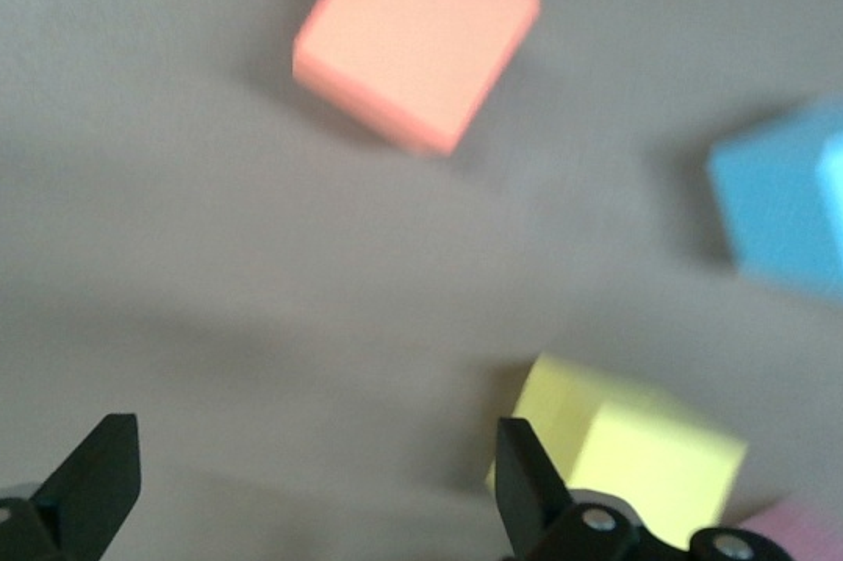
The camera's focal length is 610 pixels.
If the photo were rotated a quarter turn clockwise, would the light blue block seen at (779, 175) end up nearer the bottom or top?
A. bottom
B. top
A. bottom
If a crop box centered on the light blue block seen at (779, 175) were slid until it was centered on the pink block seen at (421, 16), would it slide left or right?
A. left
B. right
A. left
